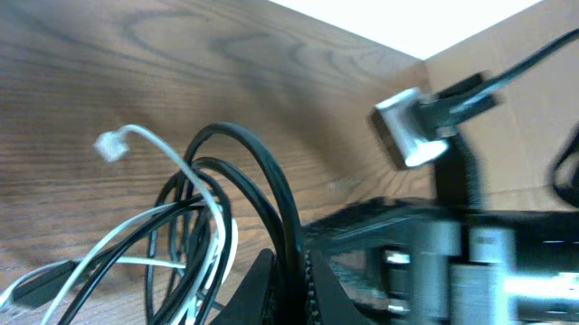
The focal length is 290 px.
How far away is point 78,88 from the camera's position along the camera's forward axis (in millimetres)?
259

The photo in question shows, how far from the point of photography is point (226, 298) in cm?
30.7

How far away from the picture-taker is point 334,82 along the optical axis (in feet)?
1.730

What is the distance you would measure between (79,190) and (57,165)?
0.99 inches

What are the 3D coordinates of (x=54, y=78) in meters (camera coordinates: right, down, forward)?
(-0.203, -0.072, 0.249)

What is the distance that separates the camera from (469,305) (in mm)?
117

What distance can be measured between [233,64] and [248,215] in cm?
19.5

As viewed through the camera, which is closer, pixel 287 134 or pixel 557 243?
pixel 557 243

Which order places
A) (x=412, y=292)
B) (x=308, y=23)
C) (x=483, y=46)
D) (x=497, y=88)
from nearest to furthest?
(x=412, y=292), (x=497, y=88), (x=308, y=23), (x=483, y=46)

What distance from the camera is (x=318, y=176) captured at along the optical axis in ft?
1.457

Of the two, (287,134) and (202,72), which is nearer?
(202,72)

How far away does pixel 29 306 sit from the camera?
0.674ft

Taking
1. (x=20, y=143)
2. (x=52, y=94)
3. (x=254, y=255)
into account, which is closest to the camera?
(x=20, y=143)

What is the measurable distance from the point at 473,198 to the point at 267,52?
36.0 centimetres

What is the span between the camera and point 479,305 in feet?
0.380

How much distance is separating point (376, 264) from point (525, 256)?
0.235ft

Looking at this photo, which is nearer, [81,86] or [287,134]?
[81,86]

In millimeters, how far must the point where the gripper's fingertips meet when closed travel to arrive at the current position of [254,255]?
260

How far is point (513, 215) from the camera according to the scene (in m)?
0.158

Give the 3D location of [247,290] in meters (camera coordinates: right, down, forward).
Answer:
(-0.010, 0.029, 0.067)

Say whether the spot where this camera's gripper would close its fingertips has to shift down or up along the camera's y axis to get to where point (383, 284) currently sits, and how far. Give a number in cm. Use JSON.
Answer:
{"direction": "down", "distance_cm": 2.3}

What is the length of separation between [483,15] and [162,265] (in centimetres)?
81.8

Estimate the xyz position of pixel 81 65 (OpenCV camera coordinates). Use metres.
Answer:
(-0.191, -0.089, 0.265)

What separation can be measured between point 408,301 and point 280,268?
0.233ft

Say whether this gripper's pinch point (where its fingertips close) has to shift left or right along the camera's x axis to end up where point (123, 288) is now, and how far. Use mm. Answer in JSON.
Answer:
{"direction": "left", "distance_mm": 143}

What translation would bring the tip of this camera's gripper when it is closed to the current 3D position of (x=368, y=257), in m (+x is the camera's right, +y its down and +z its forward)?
(0.037, 0.011, 0.044)

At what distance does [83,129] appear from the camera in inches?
10.02
